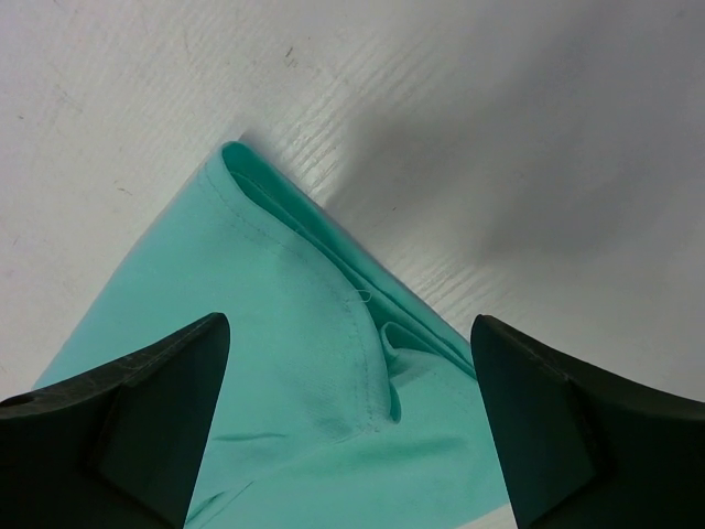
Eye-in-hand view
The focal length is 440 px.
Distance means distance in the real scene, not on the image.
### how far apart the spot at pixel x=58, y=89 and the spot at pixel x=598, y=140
about 21.0 centimeters

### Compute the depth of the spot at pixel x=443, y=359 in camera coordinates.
about 18.4 centimeters

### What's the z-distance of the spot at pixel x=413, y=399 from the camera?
about 19.8 centimeters

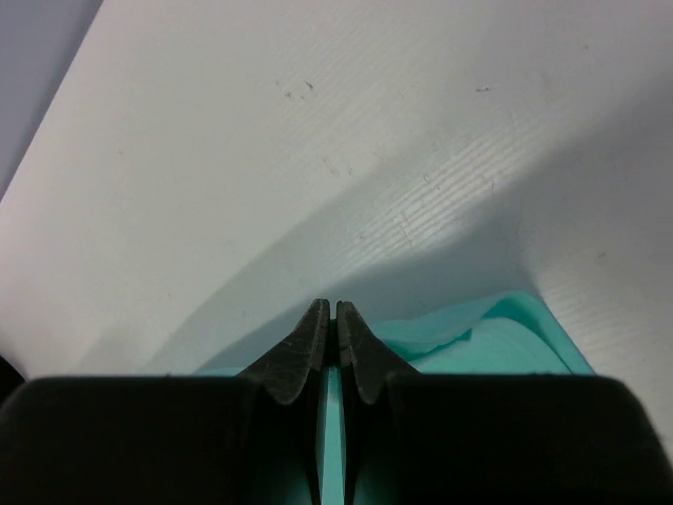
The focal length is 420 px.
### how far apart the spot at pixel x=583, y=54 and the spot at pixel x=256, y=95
about 18.8 centimeters

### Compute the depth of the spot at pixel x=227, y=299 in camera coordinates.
about 33.3 centimeters

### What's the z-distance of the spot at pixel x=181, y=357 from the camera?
about 38.0 centimeters

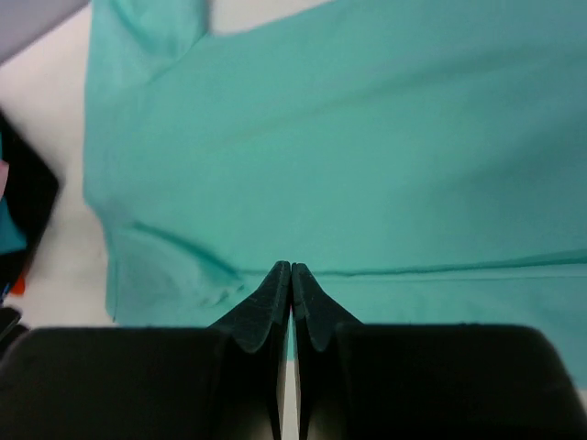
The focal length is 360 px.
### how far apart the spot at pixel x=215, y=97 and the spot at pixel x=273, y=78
about 6.7 centimeters

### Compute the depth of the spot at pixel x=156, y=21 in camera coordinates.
about 37.3 centimeters

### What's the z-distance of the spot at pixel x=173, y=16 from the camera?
about 36.4 centimeters

